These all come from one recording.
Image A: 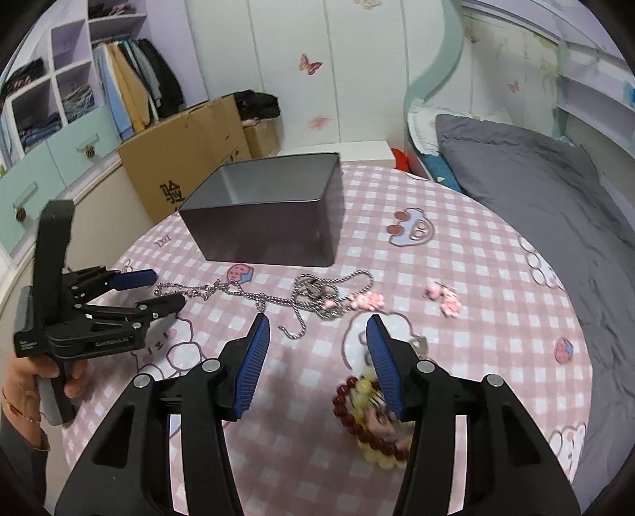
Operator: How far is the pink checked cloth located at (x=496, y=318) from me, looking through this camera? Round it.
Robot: 6 inches
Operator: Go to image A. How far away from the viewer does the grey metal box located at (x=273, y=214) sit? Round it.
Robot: 7 inches
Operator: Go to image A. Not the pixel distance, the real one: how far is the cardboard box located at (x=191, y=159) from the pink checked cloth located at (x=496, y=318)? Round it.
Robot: 35 inches
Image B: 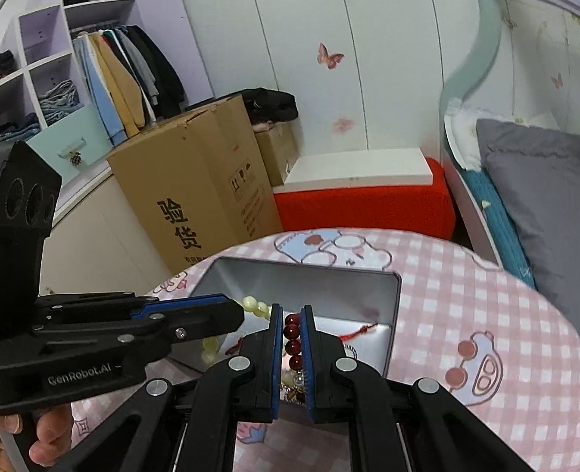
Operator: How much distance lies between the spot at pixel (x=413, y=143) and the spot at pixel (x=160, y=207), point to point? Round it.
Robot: 46 inches
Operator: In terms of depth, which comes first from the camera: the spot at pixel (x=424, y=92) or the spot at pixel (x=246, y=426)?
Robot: The spot at pixel (x=246, y=426)
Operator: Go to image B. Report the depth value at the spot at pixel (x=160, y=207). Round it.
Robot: 33 inches
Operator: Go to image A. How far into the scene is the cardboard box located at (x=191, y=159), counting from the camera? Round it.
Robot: 28 inches
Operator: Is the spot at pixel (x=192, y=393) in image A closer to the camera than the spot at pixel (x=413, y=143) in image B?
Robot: Yes
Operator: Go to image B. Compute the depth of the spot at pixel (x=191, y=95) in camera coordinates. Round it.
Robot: 46 inches
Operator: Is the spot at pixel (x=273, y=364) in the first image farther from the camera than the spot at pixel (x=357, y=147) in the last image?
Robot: No
